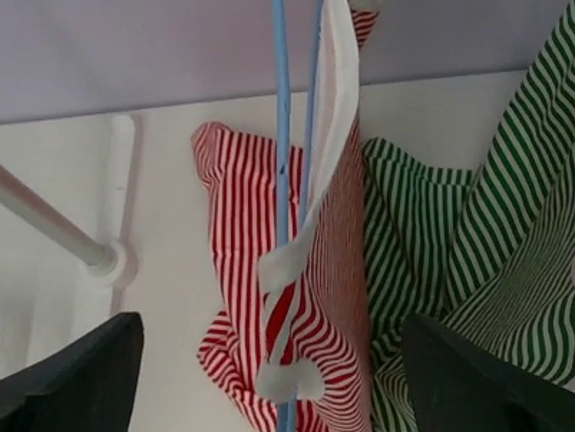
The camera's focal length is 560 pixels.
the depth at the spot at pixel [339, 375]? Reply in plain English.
In this image, the depth of the spot at pixel [339, 375] is roughly 0.253 metres.
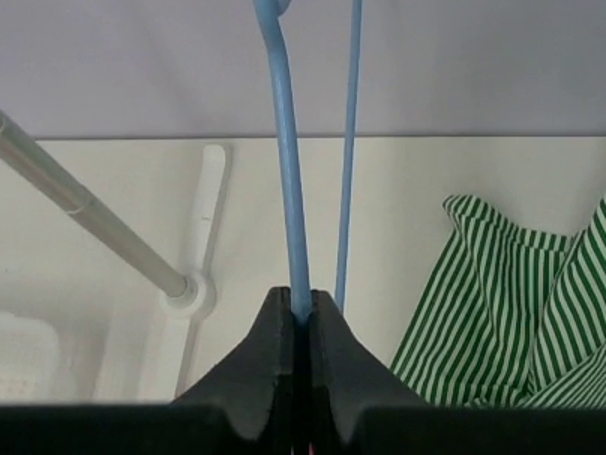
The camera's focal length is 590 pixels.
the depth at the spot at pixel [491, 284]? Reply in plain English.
In this image, the depth of the spot at pixel [491, 284] is roughly 0.566 metres.
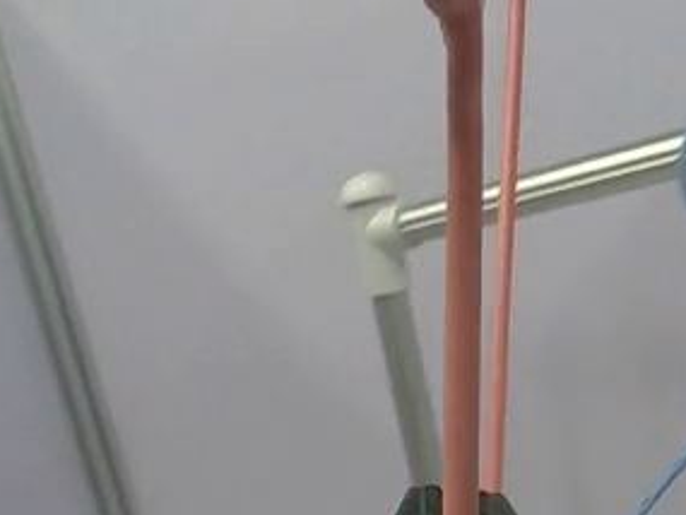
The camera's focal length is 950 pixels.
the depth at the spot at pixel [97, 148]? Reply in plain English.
In this image, the depth of the spot at pixel [97, 148] is roughly 0.953 metres.
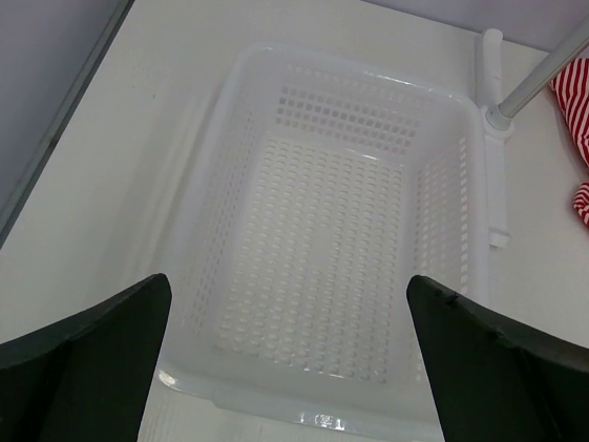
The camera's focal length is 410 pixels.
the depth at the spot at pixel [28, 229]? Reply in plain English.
In this image, the depth of the spot at pixel [28, 229] is roughly 0.409 metres.
